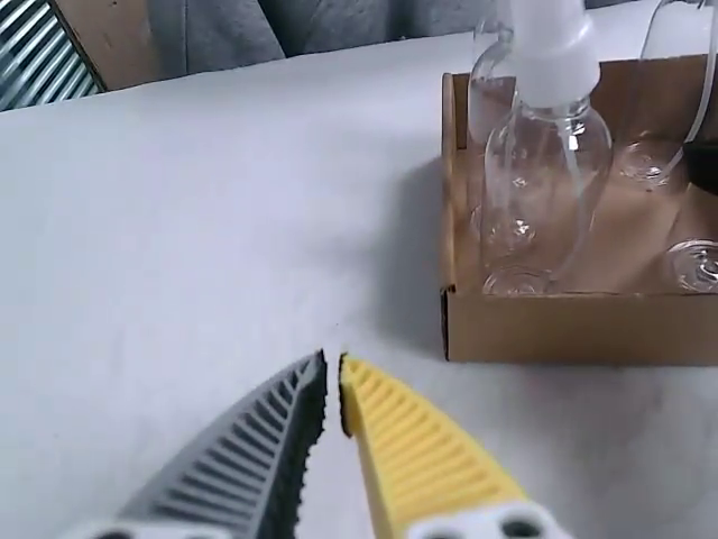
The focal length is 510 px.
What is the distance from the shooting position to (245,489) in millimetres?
87

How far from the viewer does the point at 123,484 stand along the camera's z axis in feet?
0.630

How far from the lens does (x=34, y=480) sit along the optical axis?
0.648 ft

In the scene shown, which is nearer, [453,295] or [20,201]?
[453,295]

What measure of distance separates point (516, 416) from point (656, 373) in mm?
56

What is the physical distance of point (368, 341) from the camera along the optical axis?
0.217 metres

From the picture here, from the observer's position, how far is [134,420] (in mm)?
208

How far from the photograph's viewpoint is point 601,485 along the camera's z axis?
17.0cm

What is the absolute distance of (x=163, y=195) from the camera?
29.6 cm

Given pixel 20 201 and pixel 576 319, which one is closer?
pixel 576 319

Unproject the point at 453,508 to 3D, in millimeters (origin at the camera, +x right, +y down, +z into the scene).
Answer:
(15, 39, 84)

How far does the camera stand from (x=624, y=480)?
0.560 feet

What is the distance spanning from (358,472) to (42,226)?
0.236 m

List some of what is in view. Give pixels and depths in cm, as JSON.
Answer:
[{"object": "cardboard box", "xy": [562, 327], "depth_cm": 18.4}]

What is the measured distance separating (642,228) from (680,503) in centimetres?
12.2

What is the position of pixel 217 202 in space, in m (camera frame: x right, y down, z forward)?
(-0.081, -0.039, 0.287)

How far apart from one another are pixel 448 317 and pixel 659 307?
70 mm
